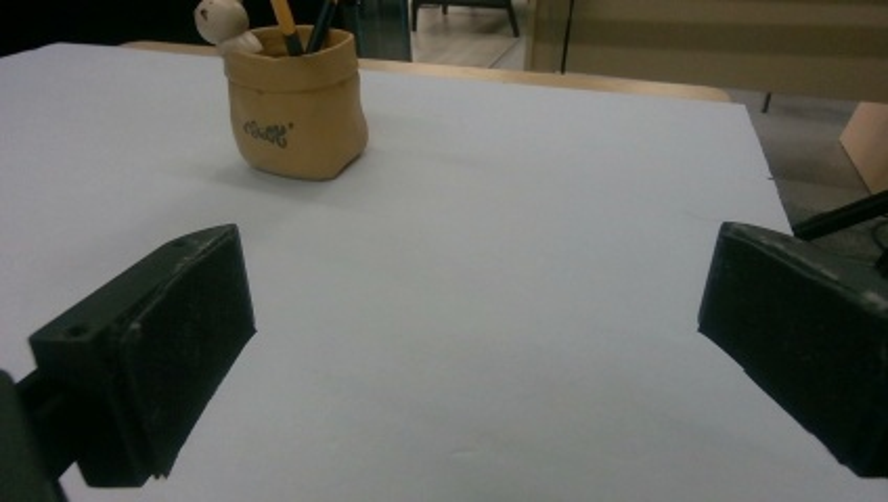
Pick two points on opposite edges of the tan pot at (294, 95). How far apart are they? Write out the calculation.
Physical span ≈ 7.7 cm
Edges: (232, 110), (359, 96)
Span in pixels = √((359 − 232)² + (110 − 96)²) = 128 px
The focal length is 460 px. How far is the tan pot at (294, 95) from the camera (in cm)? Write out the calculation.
Depth = focal length × physical span / span in pixels = 460 × 7.7 / 128 = 27.7 cm
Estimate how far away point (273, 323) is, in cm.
19.5
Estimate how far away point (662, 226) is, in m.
0.235
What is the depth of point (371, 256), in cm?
22.8
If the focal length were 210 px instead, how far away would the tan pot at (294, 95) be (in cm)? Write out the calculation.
Depth = focal length × physical span / span in pixels = 210 × 7.7 / 128 = 12.6 cm
